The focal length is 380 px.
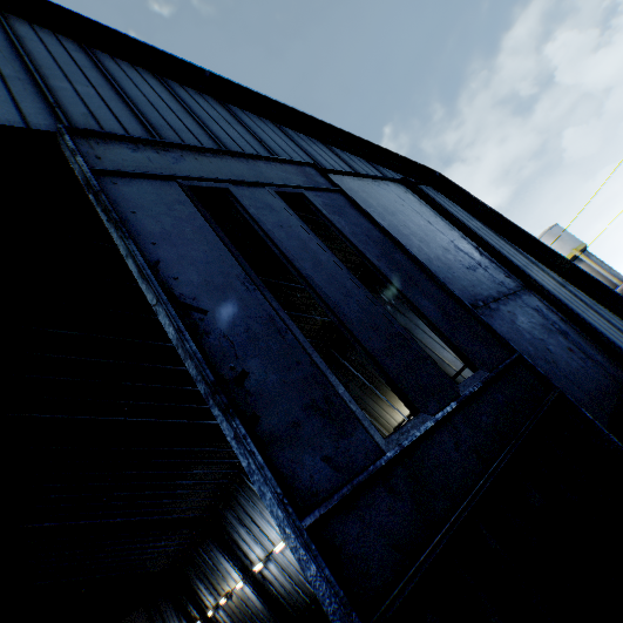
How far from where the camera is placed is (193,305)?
3637 mm

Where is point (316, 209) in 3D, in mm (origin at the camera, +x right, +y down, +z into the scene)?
(83, -1793, 6505)

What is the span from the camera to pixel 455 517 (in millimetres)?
3107

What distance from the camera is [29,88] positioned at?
5601mm

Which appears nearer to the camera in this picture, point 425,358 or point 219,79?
point 425,358

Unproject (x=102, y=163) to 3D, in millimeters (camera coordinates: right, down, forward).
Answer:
(-2608, -1855, 4702)

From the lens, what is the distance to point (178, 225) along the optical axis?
444cm

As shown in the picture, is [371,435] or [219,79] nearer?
[371,435]

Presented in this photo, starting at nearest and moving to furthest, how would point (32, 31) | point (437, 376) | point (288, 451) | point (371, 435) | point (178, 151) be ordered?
point (288, 451) → point (371, 435) → point (437, 376) → point (178, 151) → point (32, 31)

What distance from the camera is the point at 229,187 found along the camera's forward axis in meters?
5.65

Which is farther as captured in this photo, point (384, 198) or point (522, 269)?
point (522, 269)

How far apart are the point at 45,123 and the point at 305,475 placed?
18.6 ft

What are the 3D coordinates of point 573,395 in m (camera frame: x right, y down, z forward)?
(4.11, 1.32, 5.84)

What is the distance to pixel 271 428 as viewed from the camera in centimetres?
305

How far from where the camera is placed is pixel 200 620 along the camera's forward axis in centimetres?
3695

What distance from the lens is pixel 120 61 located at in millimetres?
8019

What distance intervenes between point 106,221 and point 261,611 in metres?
35.5

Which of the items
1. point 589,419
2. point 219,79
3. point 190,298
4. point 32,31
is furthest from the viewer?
point 219,79

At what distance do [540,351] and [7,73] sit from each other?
9617 mm

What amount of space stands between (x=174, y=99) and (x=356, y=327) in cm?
664

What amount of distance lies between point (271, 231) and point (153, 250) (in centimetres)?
175

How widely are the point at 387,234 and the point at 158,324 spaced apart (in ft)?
35.3

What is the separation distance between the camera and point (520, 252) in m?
10.6
